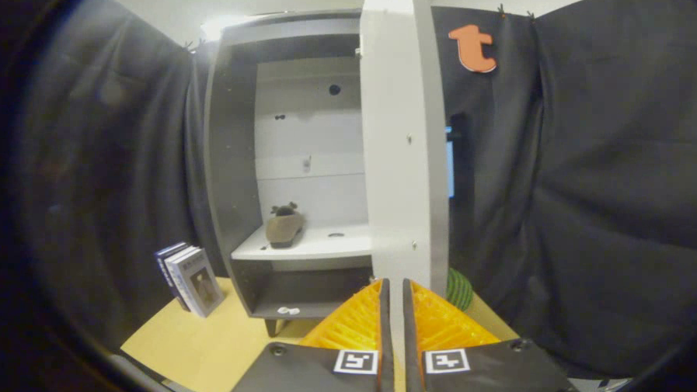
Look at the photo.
- Give me the range from the camera to pixel (472, 301).
- around 73 cm
- In this picture, how far from the camera is pixel (521, 36)?
- around 68 cm
- Estimate how far from the lens pixel (298, 69) is.
- around 74 cm
- Say the depth of pixel (499, 154).
- around 85 cm
- How far does pixel (499, 154) sit from pixel (472, 301)?
- around 65 cm
- how far between pixel (298, 69) and pixel (339, 117)
- around 24 cm
- Checking: how far is pixel (343, 178) from my camera right now?
- around 79 cm
